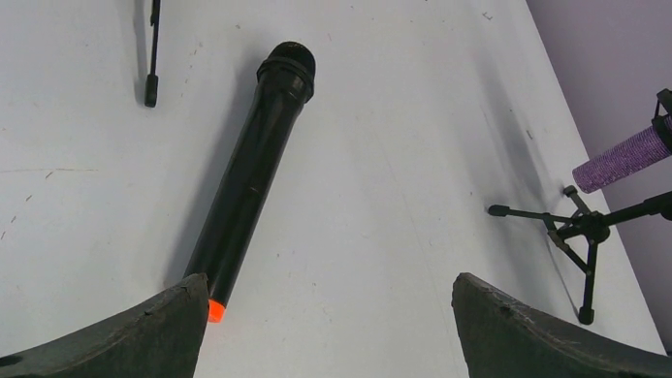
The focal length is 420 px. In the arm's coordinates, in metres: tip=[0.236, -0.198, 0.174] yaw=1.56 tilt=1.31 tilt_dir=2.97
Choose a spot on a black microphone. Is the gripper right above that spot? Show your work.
Black microphone: at (284, 91)
Where the gripper would land: (205, 342)
Offset right in the image ≈ 0.030 m
Offset up in the image ≈ 0.194 m
Image right, in the arm's axes = (cos(yaw), sin(yaw)) = (cos(1.56), sin(1.56)) = (0.011, 1.000)
Image up, in the arm's axes = (-sin(yaw), cos(yaw)) = (-1.000, 0.011)
Move = offset right · image right + offset up · image up = 0.030 · (0.011, 1.000) + 0.194 · (-1.000, 0.011) = (-0.194, 0.032) m
Target = tip + move = (0.236, -0.198) + (-0.194, 0.032) = (0.042, -0.166) m
Length of the move = √((-0.194)² + 0.032²) = 0.197 m
Lined up (within 0.02 m)? 0.197 ≥ 0.02, so no
